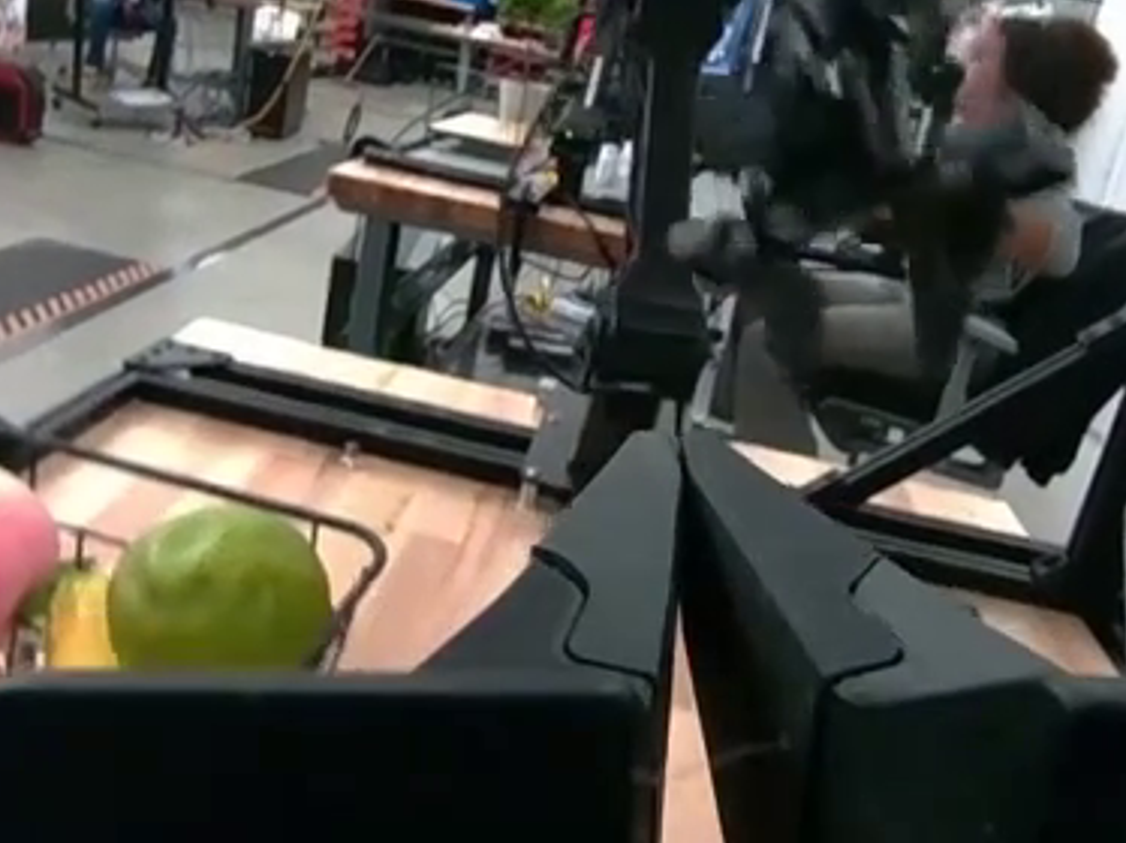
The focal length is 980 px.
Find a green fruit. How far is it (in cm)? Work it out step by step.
Pixel: (218, 591)
Edge pixels: (109, 588), (329, 588)
Apparent span = 329 - 109 = 220 px
True span ≈ 7.1 cm
Depth = focal length × true span / apparent span = 980 × 7.1 / 220 = 31.6 cm
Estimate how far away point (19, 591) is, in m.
0.356
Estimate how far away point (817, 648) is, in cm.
6.2
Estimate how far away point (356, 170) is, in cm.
178.0
